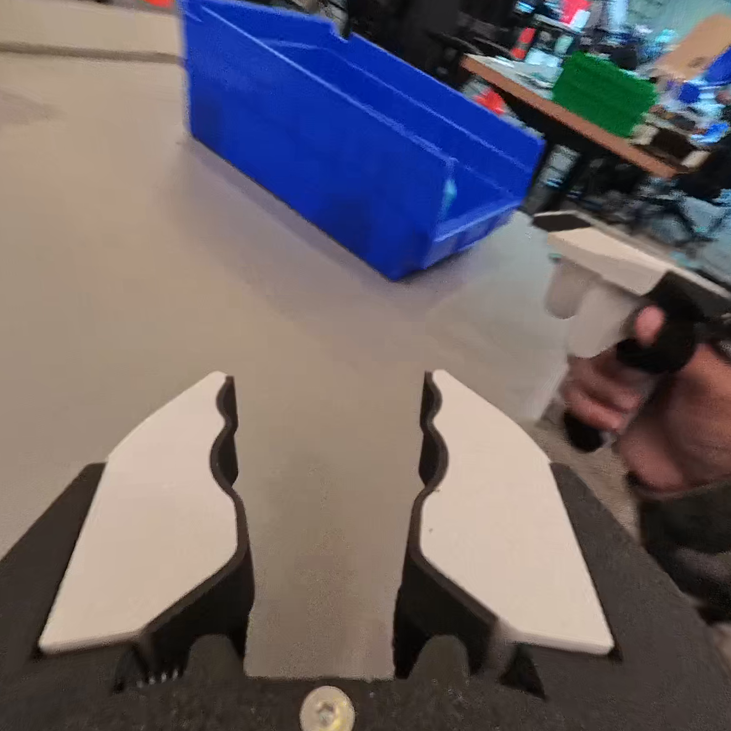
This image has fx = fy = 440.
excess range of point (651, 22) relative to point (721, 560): 4.940 m
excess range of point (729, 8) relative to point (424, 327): 4.540 m
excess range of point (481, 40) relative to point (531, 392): 1.856 m
